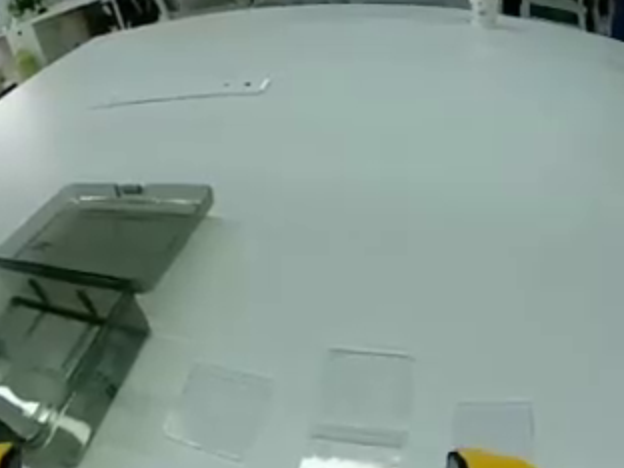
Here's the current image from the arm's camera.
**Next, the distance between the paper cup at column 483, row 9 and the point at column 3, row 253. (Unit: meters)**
Roughly 0.949 m

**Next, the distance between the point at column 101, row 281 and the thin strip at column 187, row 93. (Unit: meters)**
Roughly 0.422 m

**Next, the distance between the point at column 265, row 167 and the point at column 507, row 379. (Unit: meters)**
Roughly 0.284 m

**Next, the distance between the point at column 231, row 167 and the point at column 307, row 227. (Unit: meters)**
Roughly 0.124 m

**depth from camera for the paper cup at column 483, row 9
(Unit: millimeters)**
Roughly 769 mm

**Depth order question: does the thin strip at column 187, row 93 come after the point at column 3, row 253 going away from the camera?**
Yes

